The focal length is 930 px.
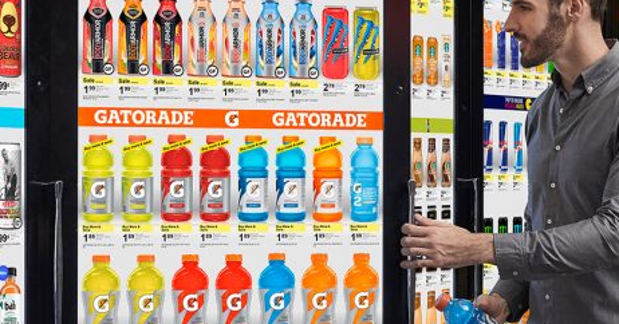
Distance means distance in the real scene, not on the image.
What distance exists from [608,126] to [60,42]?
1.45 metres

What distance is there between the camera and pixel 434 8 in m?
3.21

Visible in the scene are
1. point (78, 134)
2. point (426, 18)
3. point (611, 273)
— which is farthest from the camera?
point (426, 18)

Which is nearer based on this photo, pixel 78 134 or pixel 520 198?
pixel 78 134

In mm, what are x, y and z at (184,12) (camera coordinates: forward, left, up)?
(2828, 374, 446)

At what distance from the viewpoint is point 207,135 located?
2.79 metres

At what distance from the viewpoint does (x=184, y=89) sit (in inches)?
108

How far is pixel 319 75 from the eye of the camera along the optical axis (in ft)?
9.63

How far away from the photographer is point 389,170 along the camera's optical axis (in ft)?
9.39

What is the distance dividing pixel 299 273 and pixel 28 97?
37.9 inches

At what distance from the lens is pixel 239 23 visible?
2845mm

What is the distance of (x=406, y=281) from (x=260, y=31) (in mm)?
887

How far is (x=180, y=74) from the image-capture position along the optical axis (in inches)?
109

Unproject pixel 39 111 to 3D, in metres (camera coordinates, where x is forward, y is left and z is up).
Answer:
(2.56, 0.73, 0.14)

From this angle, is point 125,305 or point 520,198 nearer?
point 125,305

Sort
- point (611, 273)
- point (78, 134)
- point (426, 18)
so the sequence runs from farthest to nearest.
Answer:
point (426, 18), point (78, 134), point (611, 273)

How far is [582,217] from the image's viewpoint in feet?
7.41

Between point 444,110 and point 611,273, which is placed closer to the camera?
point 611,273

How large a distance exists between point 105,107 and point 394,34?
91 centimetres

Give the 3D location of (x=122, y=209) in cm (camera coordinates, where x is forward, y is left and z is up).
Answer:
(274, 55, -14)

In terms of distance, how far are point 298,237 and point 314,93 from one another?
0.44 m

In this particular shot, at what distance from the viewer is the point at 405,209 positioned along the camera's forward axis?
2.86 meters

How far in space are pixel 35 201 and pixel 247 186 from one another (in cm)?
62
